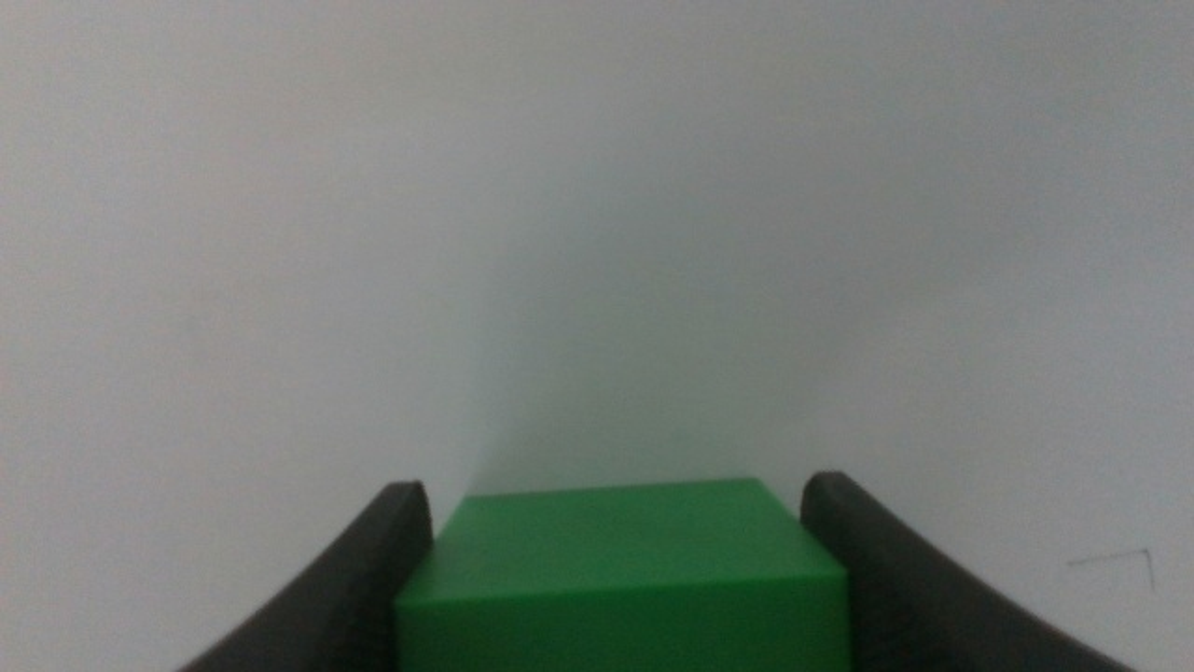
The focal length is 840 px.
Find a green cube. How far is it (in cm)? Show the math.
Position in the image: (668, 577)
Edge pixels: (415, 575), (846, 575)
Size in pixels = 846 - 415 = 431 px
Physical size ≈ 5.3 cm
Distance = focal length · physical size / size in pixels = 840 · 5.3 / 431 = 10.3 cm
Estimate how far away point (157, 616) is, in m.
0.147
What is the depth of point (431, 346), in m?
0.149
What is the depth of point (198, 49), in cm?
14.8
